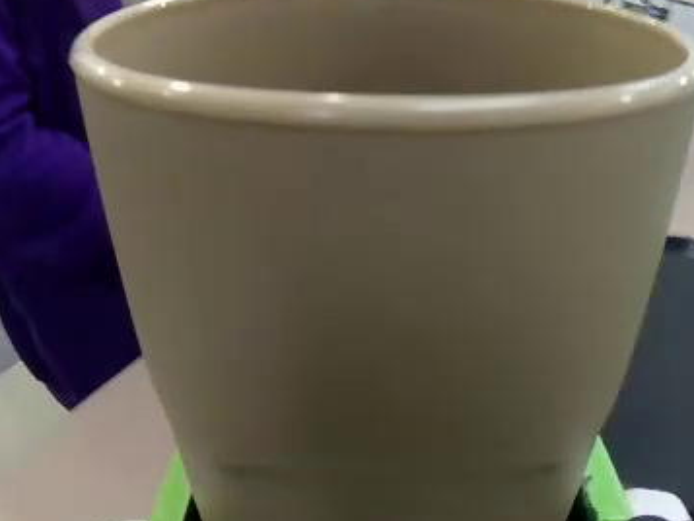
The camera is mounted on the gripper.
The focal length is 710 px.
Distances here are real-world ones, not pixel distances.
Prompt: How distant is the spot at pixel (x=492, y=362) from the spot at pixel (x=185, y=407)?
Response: 3.7cm

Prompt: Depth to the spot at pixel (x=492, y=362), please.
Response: 6.7cm

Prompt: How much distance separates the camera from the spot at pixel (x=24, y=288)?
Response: 67.1cm

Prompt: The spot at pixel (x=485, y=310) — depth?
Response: 6.2cm

